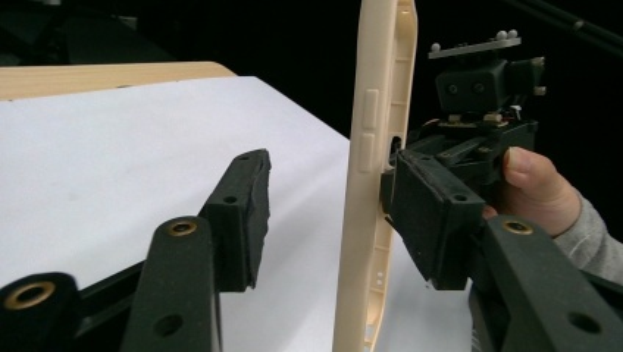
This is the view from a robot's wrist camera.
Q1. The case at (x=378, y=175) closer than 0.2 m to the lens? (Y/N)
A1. Y.

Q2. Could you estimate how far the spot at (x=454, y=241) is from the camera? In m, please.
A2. The spot at (x=454, y=241) lies at roughly 0.078 m from the camera.

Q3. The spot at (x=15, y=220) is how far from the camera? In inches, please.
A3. From where the picture was taken, the spot at (x=15, y=220) is about 8.8 in away.

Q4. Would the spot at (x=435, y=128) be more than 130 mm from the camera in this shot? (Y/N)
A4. Y.

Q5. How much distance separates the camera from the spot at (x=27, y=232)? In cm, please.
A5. Along the camera's viewing axis, the spot at (x=27, y=232) is 22.2 cm out.

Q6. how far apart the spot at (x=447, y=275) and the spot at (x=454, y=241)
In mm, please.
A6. The spot at (x=447, y=275) and the spot at (x=454, y=241) are 10 mm apart.

